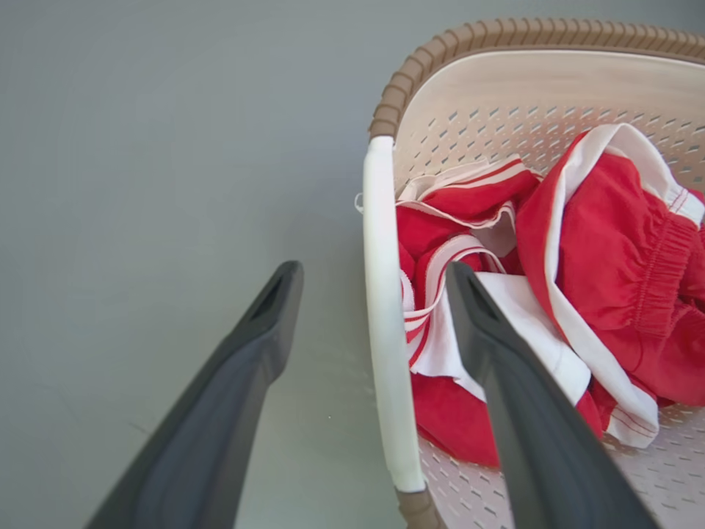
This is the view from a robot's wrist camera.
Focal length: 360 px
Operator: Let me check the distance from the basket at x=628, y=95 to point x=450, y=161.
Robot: 10.2 cm.
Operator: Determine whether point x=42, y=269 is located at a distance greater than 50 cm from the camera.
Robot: No.
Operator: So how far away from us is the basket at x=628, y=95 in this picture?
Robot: 18.6 cm.
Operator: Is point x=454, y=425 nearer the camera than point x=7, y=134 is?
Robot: Yes.
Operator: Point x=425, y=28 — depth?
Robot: 30.0 cm.
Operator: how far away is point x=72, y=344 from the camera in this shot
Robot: 22.7 cm.
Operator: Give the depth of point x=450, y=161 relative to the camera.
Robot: 21.4 cm.
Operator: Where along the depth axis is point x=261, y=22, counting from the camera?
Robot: 28.1 cm.
